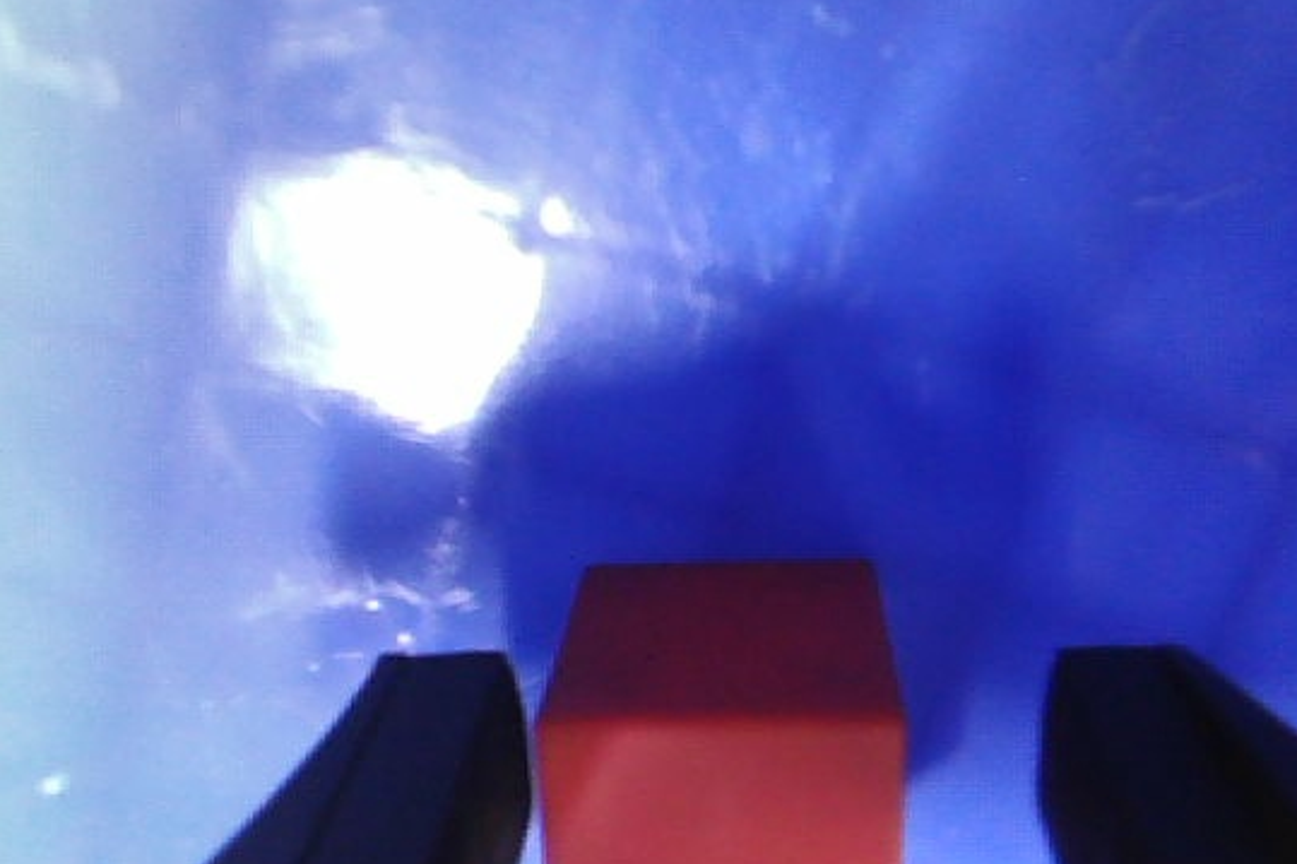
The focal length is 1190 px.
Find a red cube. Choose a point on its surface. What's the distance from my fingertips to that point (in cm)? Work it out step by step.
Where the fingertips would meet: at (761, 711), depth ~ 12.0 cm
Red cube: at (723, 817), depth ~ 11.7 cm
Ahead = object depth - fingertip depth = 11.7 - 12.0 = -0.3 cm
Right of the fingertips ~ -0.4 cm
Down from the fingertips ~ 1.0 cm
Straight-line distance = sqrt(ahead**2 + right**2 + down**2) = sqrt((-0.3)**2 + (-0.4)**2 + 1.0**2) = 1.1 cm
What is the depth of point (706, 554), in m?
0.157
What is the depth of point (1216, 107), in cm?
14.1
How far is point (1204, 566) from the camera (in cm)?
16.2
